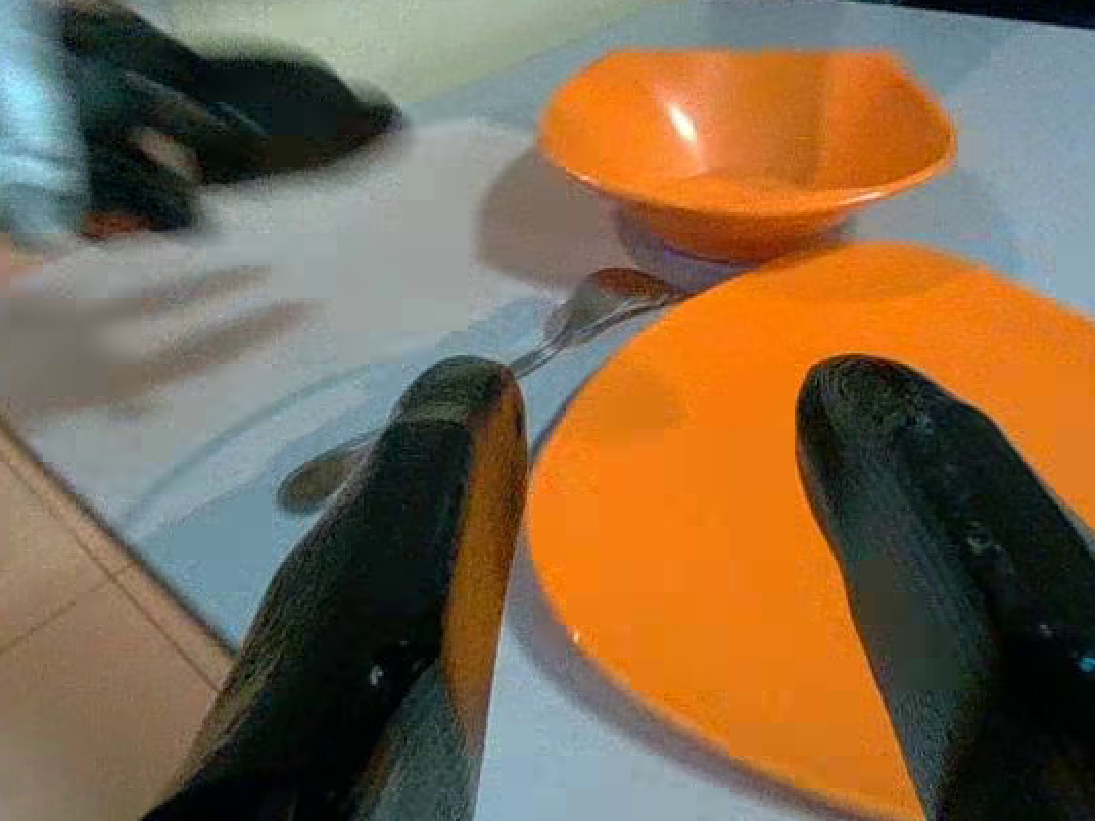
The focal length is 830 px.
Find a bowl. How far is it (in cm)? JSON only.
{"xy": [748, 146], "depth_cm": 42.2}
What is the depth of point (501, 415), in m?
0.089
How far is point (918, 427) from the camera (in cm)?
7.6
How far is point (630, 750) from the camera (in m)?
0.181
